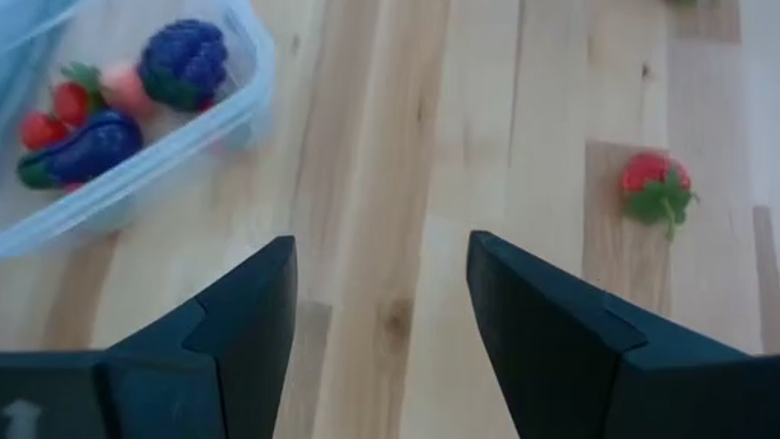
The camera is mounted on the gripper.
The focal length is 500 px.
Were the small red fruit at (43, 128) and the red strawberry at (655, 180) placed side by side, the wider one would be the red strawberry.
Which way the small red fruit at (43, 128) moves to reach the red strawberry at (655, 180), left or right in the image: right.
